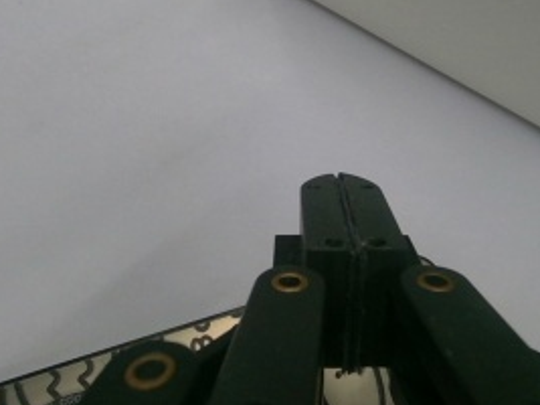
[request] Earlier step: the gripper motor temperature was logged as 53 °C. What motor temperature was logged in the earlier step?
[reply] The gripper motor temperature was logged as 53 °C.
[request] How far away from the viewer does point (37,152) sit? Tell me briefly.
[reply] The depth is 20.3 cm.
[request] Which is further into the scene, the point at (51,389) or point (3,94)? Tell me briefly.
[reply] Point (3,94) is deeper.
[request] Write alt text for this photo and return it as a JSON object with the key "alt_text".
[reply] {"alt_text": "A black robot gripper with closed jaws over a plain pale surface, with a patterned edge at the bottom left."}
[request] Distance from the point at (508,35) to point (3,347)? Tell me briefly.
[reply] I get 23.7 cm.
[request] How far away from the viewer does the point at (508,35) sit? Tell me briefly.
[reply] About 18.9 cm.
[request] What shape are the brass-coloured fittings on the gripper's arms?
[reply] Round rings
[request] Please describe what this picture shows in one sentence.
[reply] A black gripper with its two fingers together reaches over a mostly bare, pale surface, with a black-and-cream patterned item partly visible beneath it.
